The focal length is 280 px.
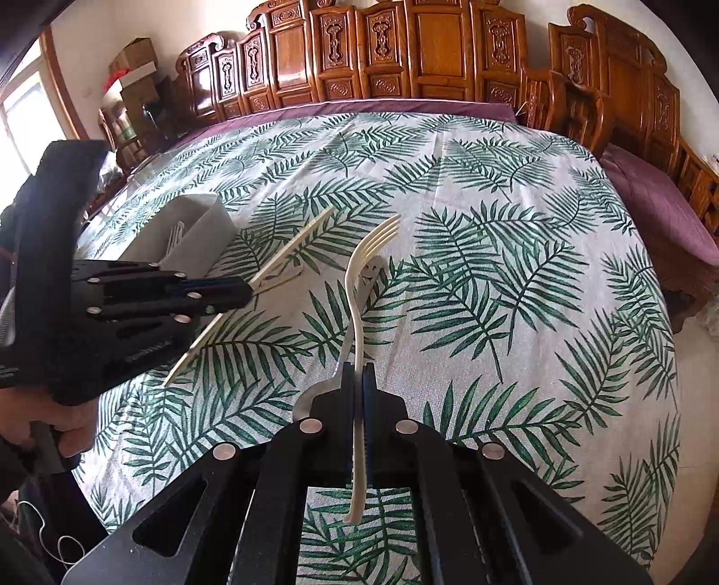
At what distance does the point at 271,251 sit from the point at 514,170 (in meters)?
0.328

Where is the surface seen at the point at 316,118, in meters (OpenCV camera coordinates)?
(-0.094, -0.419, 0.520)

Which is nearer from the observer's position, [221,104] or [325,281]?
[325,281]

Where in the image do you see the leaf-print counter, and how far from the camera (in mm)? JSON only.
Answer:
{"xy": [494, 225], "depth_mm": 243}

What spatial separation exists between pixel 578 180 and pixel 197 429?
54.0 centimetres

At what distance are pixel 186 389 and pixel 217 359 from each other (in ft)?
0.132

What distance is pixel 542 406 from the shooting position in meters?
0.146

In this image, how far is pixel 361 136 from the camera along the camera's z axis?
412 mm

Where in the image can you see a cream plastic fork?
[360, 288]

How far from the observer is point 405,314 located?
0.672 ft

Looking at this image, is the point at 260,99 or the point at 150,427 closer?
the point at 150,427

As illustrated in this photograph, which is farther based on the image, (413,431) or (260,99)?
(260,99)

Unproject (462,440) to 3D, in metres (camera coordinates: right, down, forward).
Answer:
(0.064, 0.084, 0.147)

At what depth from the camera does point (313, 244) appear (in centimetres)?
26.4

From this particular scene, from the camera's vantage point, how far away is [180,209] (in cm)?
30.3

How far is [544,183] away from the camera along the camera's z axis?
0.915 feet

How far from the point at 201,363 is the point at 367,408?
0.587 ft

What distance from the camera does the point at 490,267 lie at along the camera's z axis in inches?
8.56

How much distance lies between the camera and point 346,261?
245mm
